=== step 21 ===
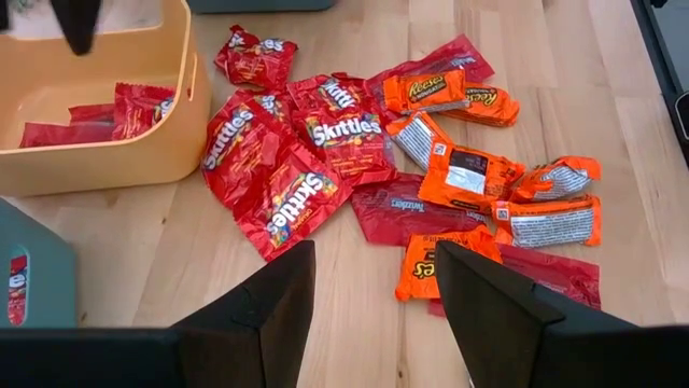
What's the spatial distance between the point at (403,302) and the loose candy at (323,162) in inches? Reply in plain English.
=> The real-world distance between the point at (403,302) and the loose candy at (323,162) is approximately 4.8 inches.
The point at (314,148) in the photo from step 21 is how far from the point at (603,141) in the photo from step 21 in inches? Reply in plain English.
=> Measured point to point, the point at (603,141) in the photo from step 21 and the point at (314,148) in the photo from step 21 are 9.7 inches apart.
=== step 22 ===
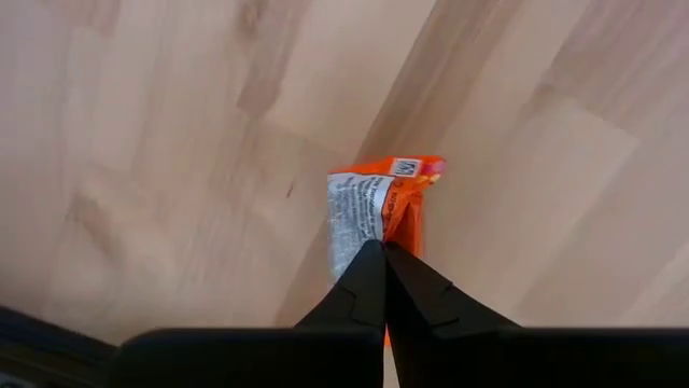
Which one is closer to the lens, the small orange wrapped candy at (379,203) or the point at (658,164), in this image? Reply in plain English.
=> Comparing the small orange wrapped candy at (379,203) and the point at (658,164), the smaller distance from the camera belongs to the small orange wrapped candy at (379,203).
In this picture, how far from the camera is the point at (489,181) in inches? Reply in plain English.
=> The point at (489,181) sits 5.4 inches from the camera.
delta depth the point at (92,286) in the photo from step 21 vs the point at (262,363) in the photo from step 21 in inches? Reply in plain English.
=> The point at (92,286) in the photo from step 21 is more remote from the camera than the point at (262,363) in the photo from step 21 by 7.7 inches.
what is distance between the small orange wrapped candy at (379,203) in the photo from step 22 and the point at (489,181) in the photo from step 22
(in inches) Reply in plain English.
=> The 3D distance between the small orange wrapped candy at (379,203) in the photo from step 22 and the point at (489,181) in the photo from step 22 comes to 2.2 inches.
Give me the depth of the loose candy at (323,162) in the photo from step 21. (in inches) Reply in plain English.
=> The distance between the camera and the loose candy at (323,162) in the photo from step 21 comes out to 10.9 inches.
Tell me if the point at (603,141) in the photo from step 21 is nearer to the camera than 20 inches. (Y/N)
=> Y
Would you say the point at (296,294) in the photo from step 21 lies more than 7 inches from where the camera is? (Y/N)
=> N
